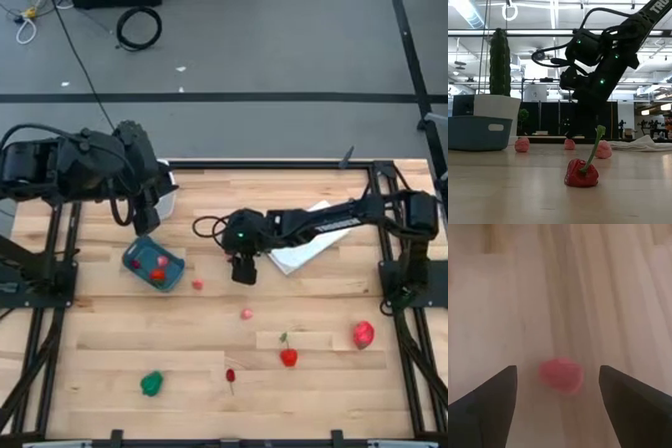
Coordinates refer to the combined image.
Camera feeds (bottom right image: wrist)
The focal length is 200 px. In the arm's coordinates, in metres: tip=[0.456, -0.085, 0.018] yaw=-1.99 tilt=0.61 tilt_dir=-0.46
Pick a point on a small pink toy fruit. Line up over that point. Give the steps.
Small pink toy fruit: at (560, 375)
Spot straight below the gripper: (560, 372)
Offset right in the picture ≈ 0.001 m
Offset up in the picture ≈ -0.002 m
Picture right, in the arm's axes = (cos(yaw), sin(yaw)) = (cos(-1.99), sin(-1.99)) = (-0.407, -0.913)
Picture up, in the arm's axes = (-sin(yaw), cos(yaw)) = (0.913, -0.407)
Move = offset right × picture right + offset up × picture up = 0.001 × (-0.407, -0.913) + (-0.002) × (0.913, -0.407) = (-0.002, 0.000) m
New position = tip + move = (0.456, -0.085) + (-0.002, 0.000) = (0.454, -0.085) m
Length of the move = √((-0.002)² + 0.000²) = 0.002 m
Lined up before the move (within 0.02 m)? 0.002 < 0.02, so yes
